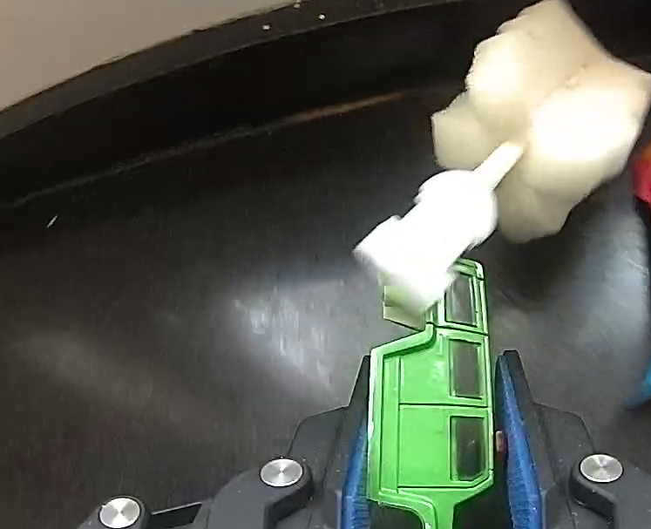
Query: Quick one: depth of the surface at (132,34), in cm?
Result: About 17.8 centimetres.
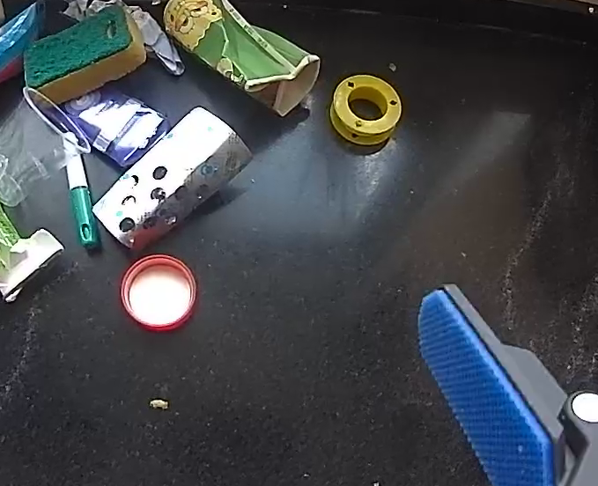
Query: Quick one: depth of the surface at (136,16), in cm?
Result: About 42.3 centimetres.
